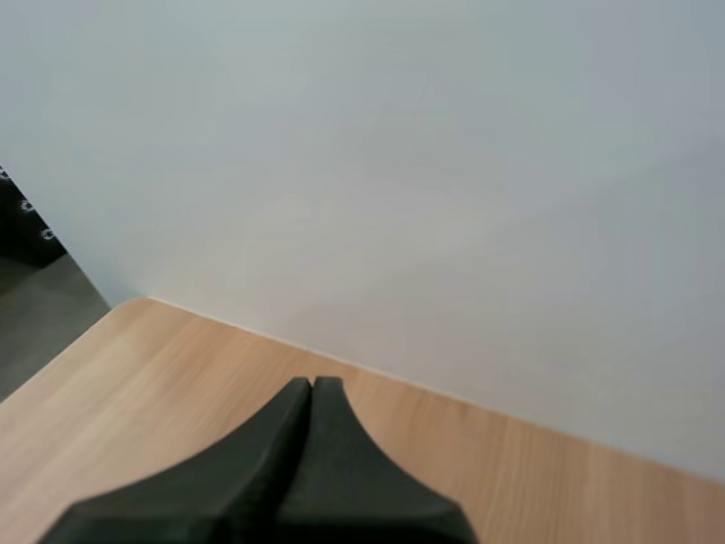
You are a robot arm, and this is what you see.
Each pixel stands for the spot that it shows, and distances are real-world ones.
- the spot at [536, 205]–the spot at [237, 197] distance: 0.289 metres
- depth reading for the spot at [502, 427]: 0.475 metres
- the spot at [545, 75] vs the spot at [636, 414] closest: the spot at [545, 75]
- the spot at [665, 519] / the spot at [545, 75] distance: 0.397 metres
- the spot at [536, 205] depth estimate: 0.316 metres
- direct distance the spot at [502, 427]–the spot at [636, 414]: 0.130 metres
